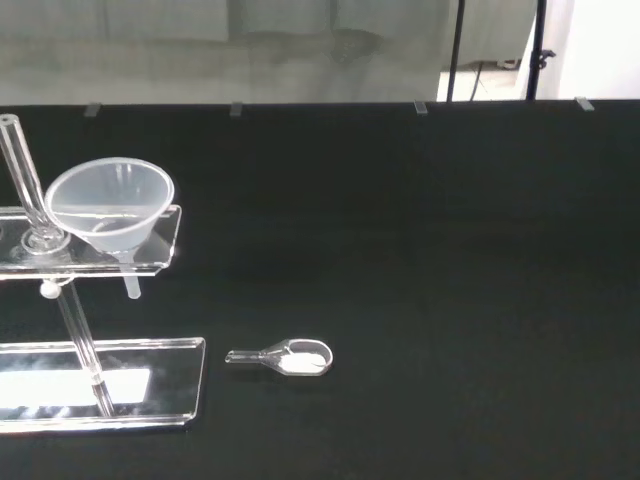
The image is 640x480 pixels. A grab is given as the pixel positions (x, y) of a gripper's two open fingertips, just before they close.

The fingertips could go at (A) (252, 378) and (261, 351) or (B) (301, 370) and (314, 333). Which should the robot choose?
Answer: B

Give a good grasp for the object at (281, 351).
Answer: [[295, 374], [304, 330]]

